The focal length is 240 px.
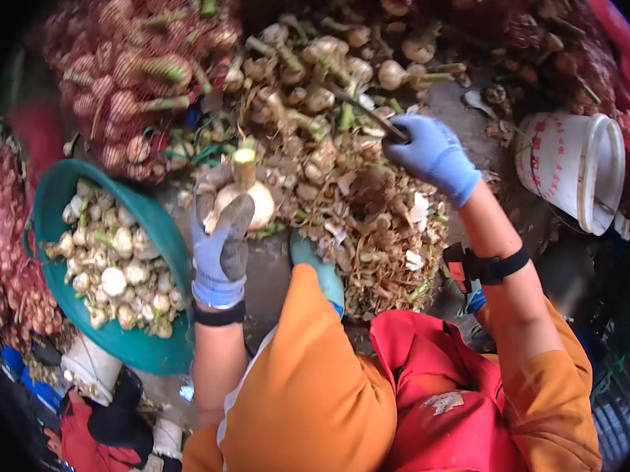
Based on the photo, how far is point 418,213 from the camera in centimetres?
40.1

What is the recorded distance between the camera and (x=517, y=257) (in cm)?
21.1

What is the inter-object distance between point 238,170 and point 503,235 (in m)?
0.285

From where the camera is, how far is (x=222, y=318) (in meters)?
0.260

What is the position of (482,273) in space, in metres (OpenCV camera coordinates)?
(0.203, 0.046, 0.240)

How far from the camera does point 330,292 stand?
1.452 ft

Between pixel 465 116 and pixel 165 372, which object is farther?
pixel 165 372

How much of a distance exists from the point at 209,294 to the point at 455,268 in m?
0.305

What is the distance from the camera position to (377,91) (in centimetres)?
36.8

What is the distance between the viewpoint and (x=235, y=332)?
0.277 meters

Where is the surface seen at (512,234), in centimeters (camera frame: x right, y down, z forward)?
(23.0, -0.2, 21.4)

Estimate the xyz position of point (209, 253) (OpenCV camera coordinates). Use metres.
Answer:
(-0.103, 0.017, 0.220)

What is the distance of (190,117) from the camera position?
307 mm

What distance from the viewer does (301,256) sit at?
0.471 meters

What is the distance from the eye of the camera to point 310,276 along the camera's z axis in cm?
35.1

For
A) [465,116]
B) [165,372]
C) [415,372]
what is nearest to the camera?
[415,372]

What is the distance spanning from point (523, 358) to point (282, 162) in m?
0.454

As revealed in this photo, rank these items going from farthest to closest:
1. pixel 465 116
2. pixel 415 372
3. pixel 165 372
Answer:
pixel 165 372 > pixel 465 116 > pixel 415 372

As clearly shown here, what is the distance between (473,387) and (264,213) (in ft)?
1.315

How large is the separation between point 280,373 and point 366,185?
300mm

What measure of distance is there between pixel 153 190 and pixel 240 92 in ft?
0.926
